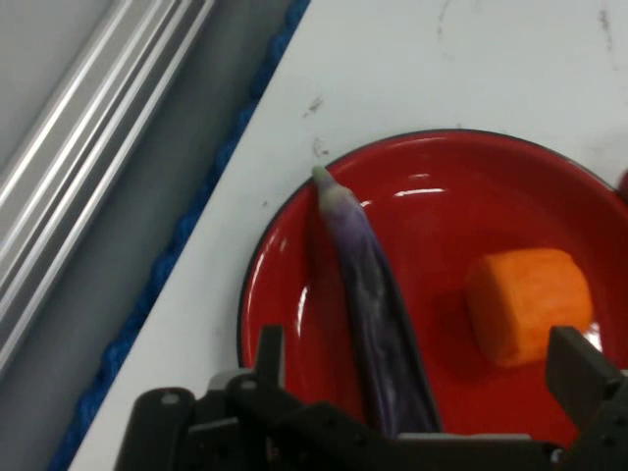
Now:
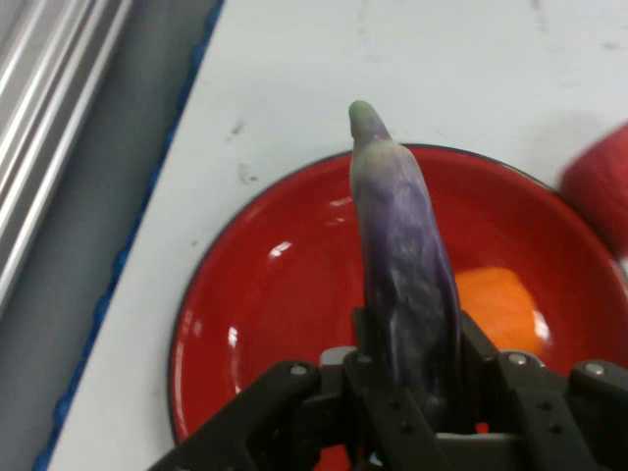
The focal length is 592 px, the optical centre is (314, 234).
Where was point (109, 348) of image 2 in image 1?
[178, 289]
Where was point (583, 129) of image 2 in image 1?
out of view
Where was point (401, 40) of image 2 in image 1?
[478, 40]
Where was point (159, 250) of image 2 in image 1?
[232, 207]
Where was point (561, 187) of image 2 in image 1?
[622, 188]
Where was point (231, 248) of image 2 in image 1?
[301, 210]
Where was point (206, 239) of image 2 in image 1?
[276, 202]
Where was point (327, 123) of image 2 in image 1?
[399, 108]
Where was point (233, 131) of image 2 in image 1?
[310, 108]
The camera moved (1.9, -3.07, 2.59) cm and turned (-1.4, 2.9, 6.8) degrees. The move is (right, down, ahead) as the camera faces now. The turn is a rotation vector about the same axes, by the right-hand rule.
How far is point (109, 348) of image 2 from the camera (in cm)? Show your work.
Match in image 1: (178, 289)
Lens distortion: small
Corrected for the turn = (178, 289) rotated by (1.4, -2.9, -6.8) degrees = (153, 293)
Parallax in y = 293 - 348 = -55 px
Pixels from centre = 293 - 234 = 59 px
Depth = (focal length * move down - pixels from centre * move ahead) / parallax = (592 * (-3.07) - 59 * 2.59) / (-55) = (-1817.44 - 152.81) / (-55) = -1970.25 / (-55) = 35.8 cm
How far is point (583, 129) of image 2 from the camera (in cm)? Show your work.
Match in image 1: out of view, so can't triangulate
Depth by eye: about 37.7 cm
